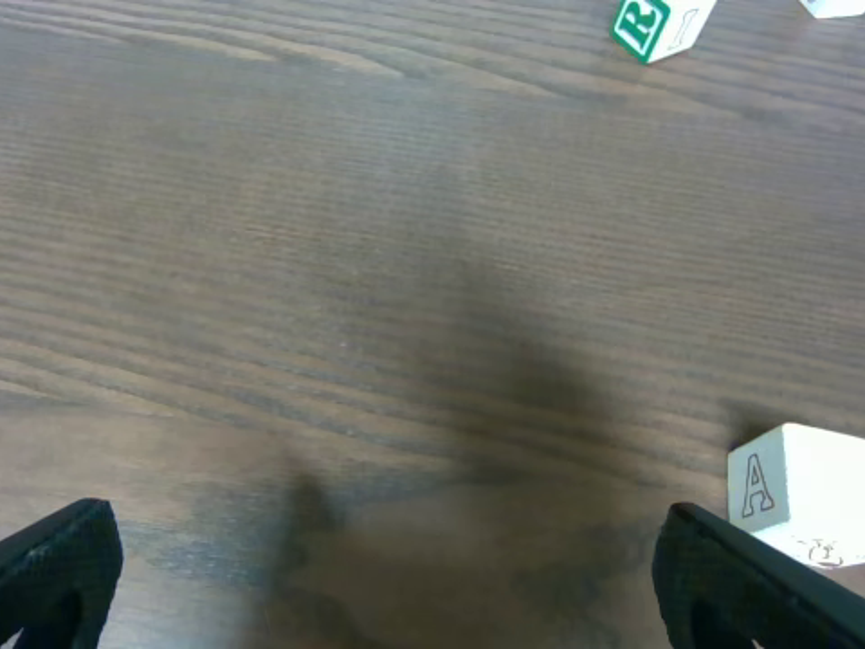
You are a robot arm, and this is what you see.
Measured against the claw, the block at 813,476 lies right.
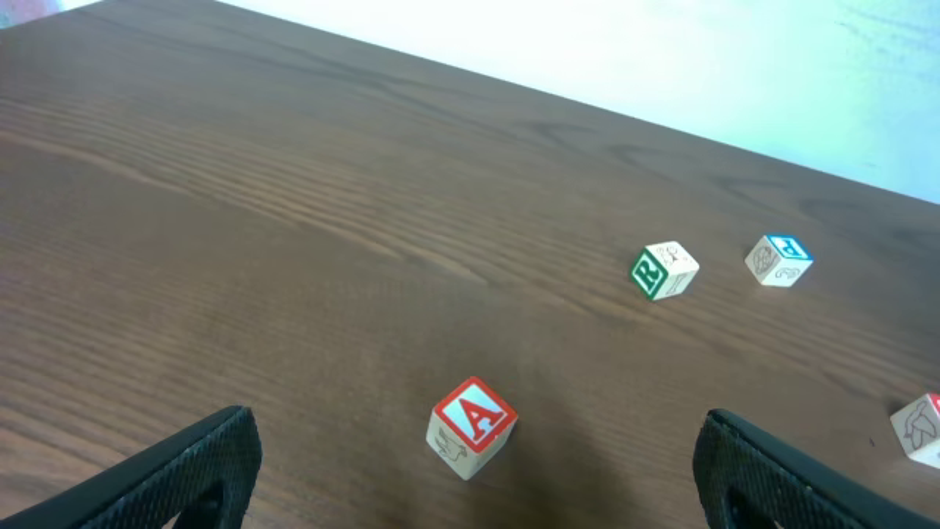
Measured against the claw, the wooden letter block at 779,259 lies right.
